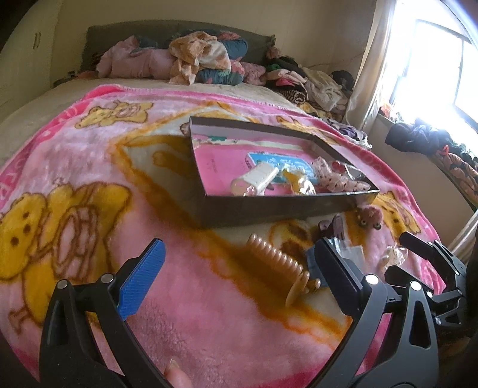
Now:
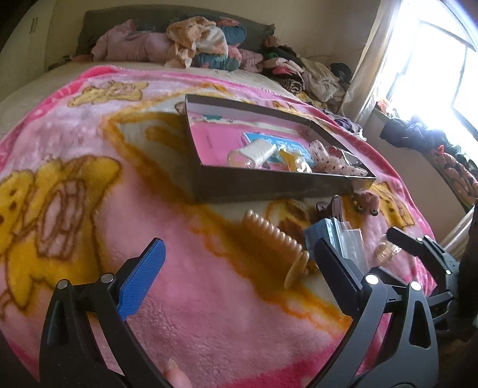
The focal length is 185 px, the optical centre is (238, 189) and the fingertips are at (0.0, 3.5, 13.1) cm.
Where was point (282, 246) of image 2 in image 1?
[284, 267]
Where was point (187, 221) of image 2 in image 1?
[194, 246]
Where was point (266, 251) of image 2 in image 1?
[268, 272]
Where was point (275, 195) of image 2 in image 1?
[278, 218]
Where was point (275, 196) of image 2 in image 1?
[278, 218]
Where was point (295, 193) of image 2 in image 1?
[297, 214]
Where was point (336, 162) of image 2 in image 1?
[338, 179]
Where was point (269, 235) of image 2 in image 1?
[271, 258]
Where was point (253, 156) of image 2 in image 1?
[255, 183]
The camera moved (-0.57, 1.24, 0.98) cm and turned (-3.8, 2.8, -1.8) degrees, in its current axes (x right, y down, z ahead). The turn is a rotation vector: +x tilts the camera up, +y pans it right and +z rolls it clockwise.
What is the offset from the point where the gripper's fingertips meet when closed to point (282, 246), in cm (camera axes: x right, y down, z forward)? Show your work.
Same point in image 1: (284, 267)
Lens distortion: too large to triangulate
Depth by eye ~ 13.6 cm
Right of the camera ~ 3.4 cm
Down from the camera ~ 4.4 cm
Offset = (right, down, depth) - fingertips = (3.4, 4.4, 13.6) - (0.0, 3.5, 13.1) = (3.4, 0.9, 0.5) cm
Would the fingertips close on that exact spot? maybe
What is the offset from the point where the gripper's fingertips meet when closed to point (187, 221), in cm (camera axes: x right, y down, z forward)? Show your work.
Same point in image 1: (194, 246)
Lens distortion: too large to triangulate
Depth by eye ~ 14.6 cm
Right of the camera ~ -4.2 cm
Down from the camera ~ 2.6 cm
Offset = (right, down, depth) - fingertips = (-4.2, 2.6, 14.6) - (0.0, 3.5, 13.1) = (-4.2, -0.9, 1.5) cm
Would the fingertips close on that exact spot? no
